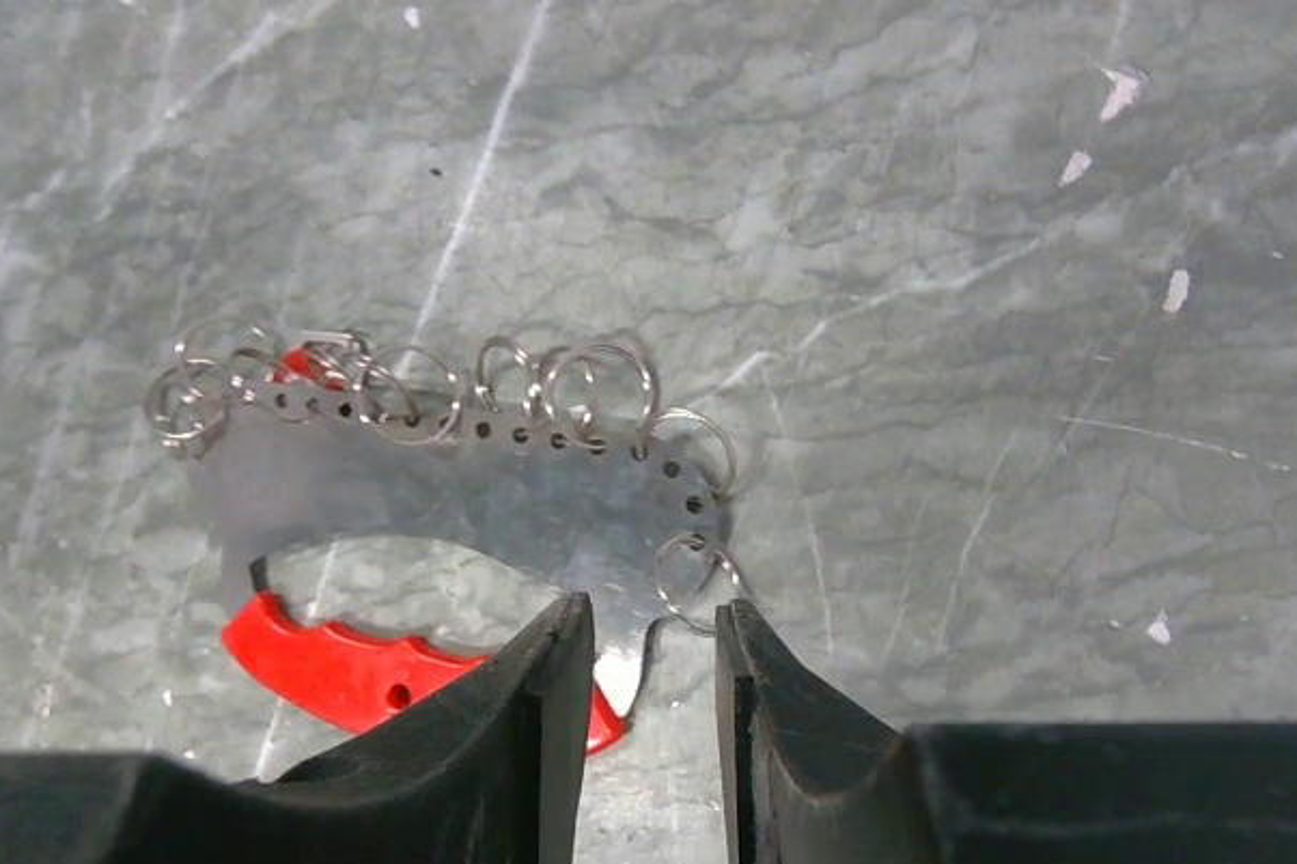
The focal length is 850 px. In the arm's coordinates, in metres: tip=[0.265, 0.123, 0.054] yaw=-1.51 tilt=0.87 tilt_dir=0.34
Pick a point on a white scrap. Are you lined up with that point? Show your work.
White scrap: pixel (1179, 281)
Spot straight below the gripper: (735, 574)
Gap right in the image ≈ 0.089 m
Gap up in the image ≈ 0.062 m
Image right, in the arm's axes = (cos(yaw), sin(yaw)) = (cos(-1.51), sin(-1.51)) = (0.061, -0.998)
Image up, in the arm's axes = (-sin(yaw), cos(yaw)) = (0.998, 0.061)
Move = gap right * image right + gap up * image up = 0.089 * (0.061, -0.998) + 0.062 * (0.998, 0.061) = (0.067, -0.085) m
New position = tip + move = (0.265, 0.123) + (0.067, -0.085) = (0.332, 0.038) m
Length of the move = sqrt(0.067^2 + (-0.085)^2) = 0.108 m
Lined up (within 0.02 m)? 0.108 >= 0.02, so no
